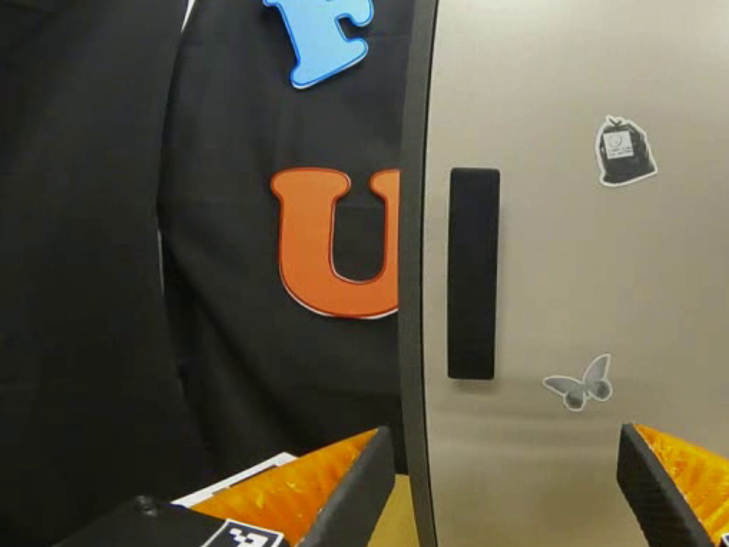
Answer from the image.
**Question:** Depth to the closed cabinet at pixel (639, 214), please. Give it in meters.
**Answer:** 0.246 m

**Question:** Work out how far the spot at pixel (314, 219) is from the camera's viewpoint. Give it in meters.
**Answer:** 0.800 m

**Question:** Tell me the distance from the viewpoint to the spot at pixel (208, 215). Give it in meters.
**Answer:** 0.851 m

**Question:** How far back from the lens is the spot at pixel (456, 116) (meters)?
**Answer:** 0.268 m

**Question:** Which would the camera see as farther away: the spot at pixel (473, 257) or the spot at pixel (221, 348)?
**Answer:** the spot at pixel (221, 348)

**Question:** Find the real distance, not the image one, between the closed cabinet at pixel (639, 214) and the spot at pixel (335, 261). Give it in meters.
**Answer:** 0.591 m

**Question:** What's the distance to the spot at pixel (335, 261) from the camera position (meters)?
**Answer:** 0.794 m

